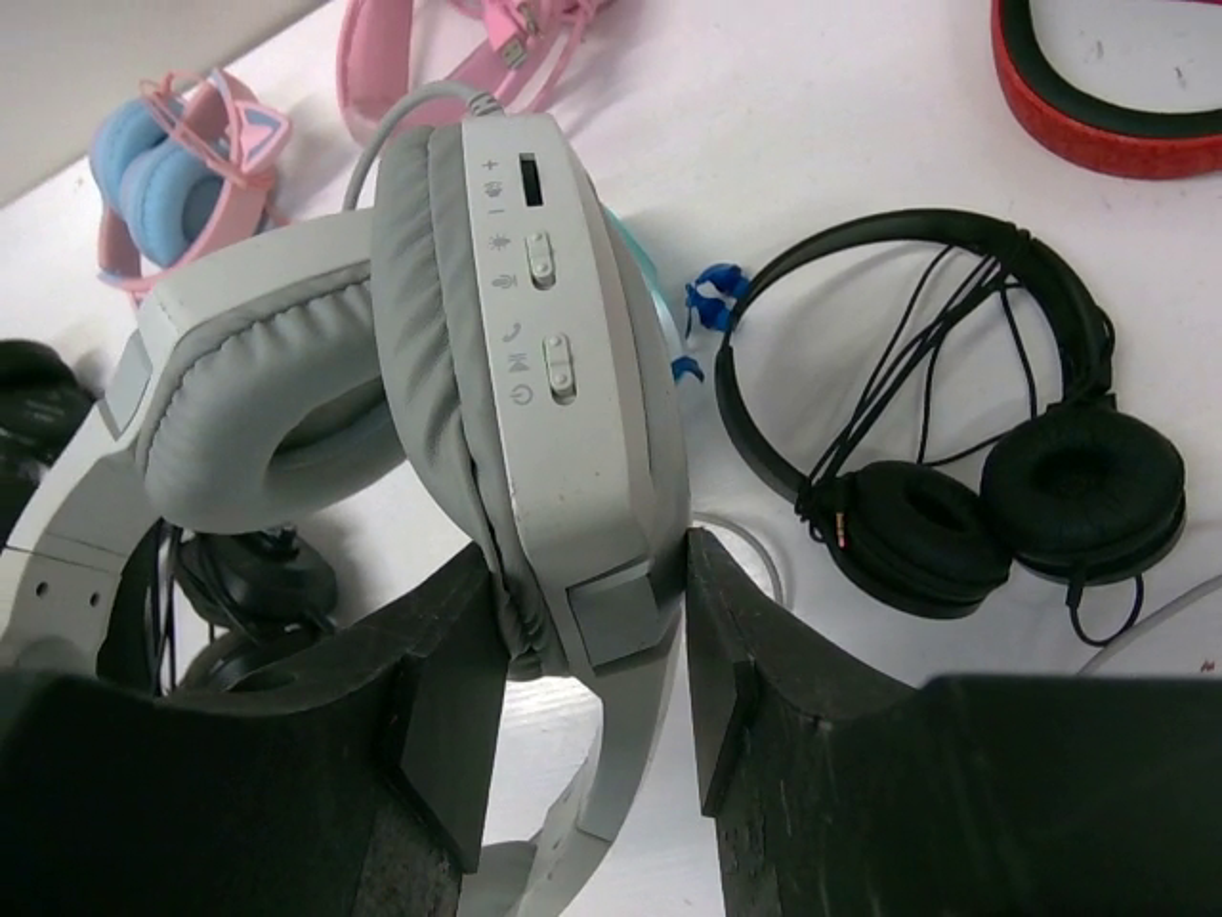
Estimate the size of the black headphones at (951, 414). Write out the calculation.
Physical span ≈ 17.9 cm
Opposite edges: (801, 243), (1099, 583)
Span in the image = √((1099 − 801)² + (583 − 243)²) = 452 px
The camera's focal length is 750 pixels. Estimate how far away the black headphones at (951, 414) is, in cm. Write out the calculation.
Depth = focal length × physical span ÷ span in the image = 750 × 17.9 ÷ 452 = 29.7 cm
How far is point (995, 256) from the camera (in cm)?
33.4
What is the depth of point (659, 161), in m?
0.421
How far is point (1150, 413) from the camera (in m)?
0.313
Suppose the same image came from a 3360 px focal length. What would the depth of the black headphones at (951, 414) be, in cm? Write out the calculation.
Depth = focal length × physical span ÷ span in the image = 3360 × 17.9 ÷ 452 = 133.1 cm
